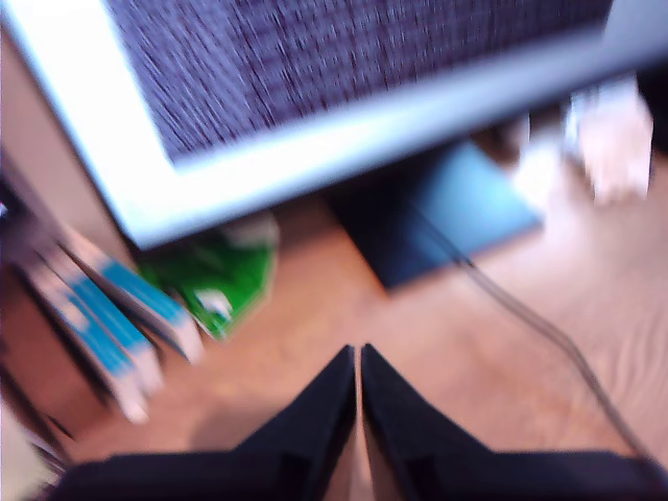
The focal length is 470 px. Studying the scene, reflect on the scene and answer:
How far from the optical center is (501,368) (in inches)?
16.42

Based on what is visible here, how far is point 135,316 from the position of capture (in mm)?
435

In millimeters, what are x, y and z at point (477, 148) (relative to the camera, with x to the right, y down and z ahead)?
(172, -146, 618)

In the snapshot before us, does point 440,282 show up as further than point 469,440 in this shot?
Yes

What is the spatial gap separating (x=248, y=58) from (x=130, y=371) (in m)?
0.246

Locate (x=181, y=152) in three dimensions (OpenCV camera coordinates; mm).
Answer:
(-101, -66, 290)

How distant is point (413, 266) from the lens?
48.6 centimetres

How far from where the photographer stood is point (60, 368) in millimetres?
361

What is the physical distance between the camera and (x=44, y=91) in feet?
0.792

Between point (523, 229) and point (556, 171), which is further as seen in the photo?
point (556, 171)

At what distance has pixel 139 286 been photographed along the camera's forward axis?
417mm

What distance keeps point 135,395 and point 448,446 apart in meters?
0.339

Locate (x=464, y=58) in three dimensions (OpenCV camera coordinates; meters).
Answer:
(0.085, -0.144, 0.339)

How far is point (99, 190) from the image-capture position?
284mm

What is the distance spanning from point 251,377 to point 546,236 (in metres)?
0.348

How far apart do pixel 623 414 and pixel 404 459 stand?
0.392 m

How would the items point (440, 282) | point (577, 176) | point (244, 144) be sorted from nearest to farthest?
point (244, 144), point (440, 282), point (577, 176)

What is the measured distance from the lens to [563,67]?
15.22 inches

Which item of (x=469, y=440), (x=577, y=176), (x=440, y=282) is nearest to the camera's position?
(x=469, y=440)

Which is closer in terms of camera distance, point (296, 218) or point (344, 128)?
point (344, 128)

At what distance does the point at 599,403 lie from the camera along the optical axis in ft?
1.295

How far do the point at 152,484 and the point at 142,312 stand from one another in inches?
15.32

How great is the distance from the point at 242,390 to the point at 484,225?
0.310 meters
